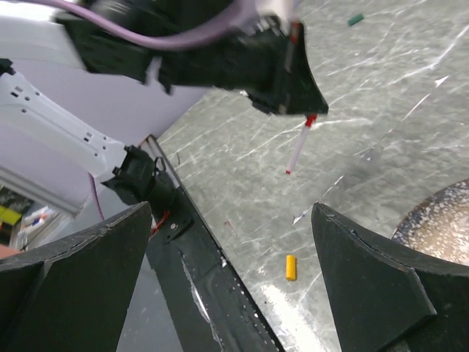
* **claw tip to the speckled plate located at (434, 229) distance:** 0.277 m
